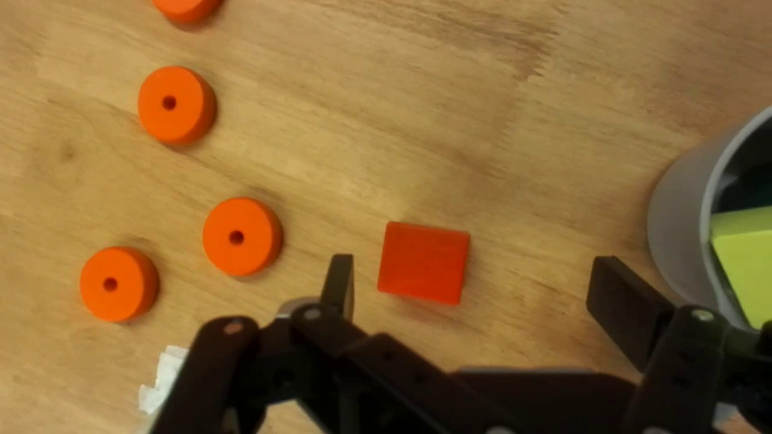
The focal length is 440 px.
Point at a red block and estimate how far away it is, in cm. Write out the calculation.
Location: (424, 251)
Edge pixels: (382, 256), (464, 269)
Apparent size = √((464 - 382)² + (269 - 256)²) = 83 px
Physical size ≈ 3.2 cm
Distance = focal length · physical size / apparent size = 440 · 3.2 / 83 = 17.0 cm
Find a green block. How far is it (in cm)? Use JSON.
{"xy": [740, 228], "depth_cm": 13.1}
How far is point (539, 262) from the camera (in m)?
0.195
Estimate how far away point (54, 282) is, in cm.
23.4
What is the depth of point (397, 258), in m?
0.173
